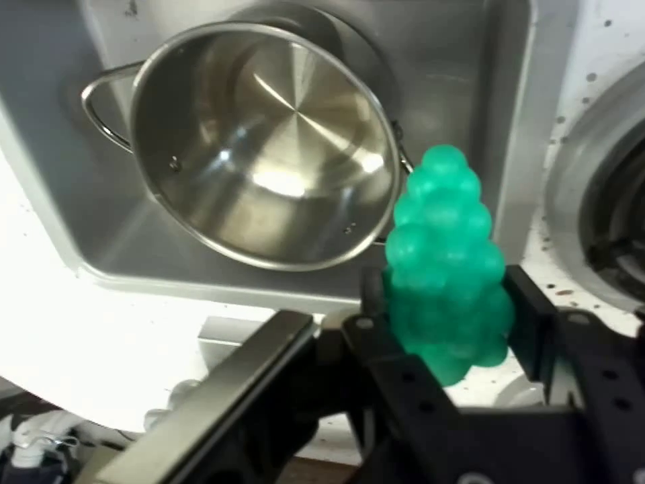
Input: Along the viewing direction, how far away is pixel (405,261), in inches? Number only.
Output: 5.8
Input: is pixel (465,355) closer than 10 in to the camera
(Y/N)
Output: Y
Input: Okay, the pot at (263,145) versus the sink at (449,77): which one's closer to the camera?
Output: sink
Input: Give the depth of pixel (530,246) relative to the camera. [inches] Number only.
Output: 8.7
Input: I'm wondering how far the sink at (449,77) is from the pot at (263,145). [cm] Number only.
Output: 10.7
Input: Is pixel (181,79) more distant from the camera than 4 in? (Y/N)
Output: Y
